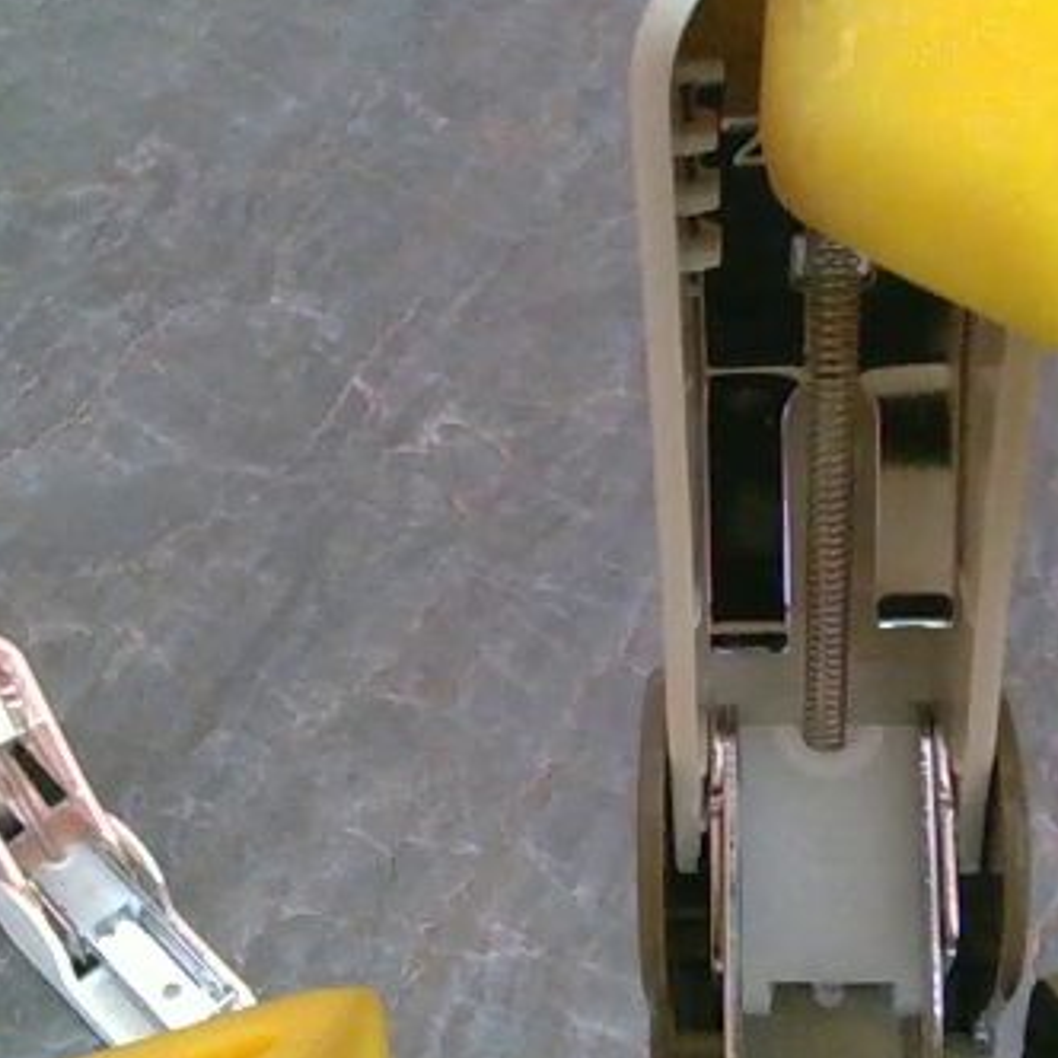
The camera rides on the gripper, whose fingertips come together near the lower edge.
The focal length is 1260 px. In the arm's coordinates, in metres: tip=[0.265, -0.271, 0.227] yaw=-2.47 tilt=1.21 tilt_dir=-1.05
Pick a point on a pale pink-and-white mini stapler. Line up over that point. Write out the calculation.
Pale pink-and-white mini stapler: pixel (119, 906)
Spot straight below the gripper: (704, 1043)
Gap right in the image ≈ -0.062 m
Gap up in the image ≈ 0.091 m
Image right, in the arm's axes = (cos(yaw), sin(yaw)) = (cos(-2.47), sin(-2.47)) = (-0.783, -0.622)
Image up, in the arm's axes = (-sin(yaw), cos(yaw)) = (0.622, -0.783)
Move = gap right × image right + gap up × image up = -0.062 × (-0.783, -0.622) + 0.091 × (0.622, -0.783) = (0.105, -0.033) m
Target = tip + move = (0.265, -0.271) + (0.105, -0.033) = (0.370, -0.304) m
Length of the move = √(0.105² + (-0.033)²) = 0.110 m
Lined up to begin with (within 0.02 m)? 0.110 ≥ 0.02, so no
